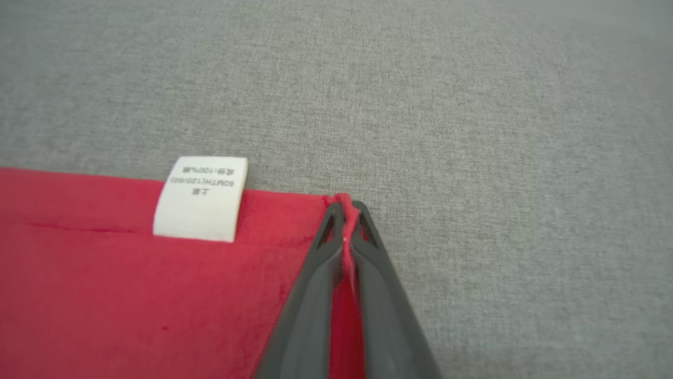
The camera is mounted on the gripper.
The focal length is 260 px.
**Question:** How much is the width of the white tag located at [202, 197]?
**Answer:** 28 mm.

**Question:** Estimate depth: the white tag located at [202, 197].
1. 593 mm 2. 317 mm 3. 91 mm 4. 170 mm
**Answer:** 3.

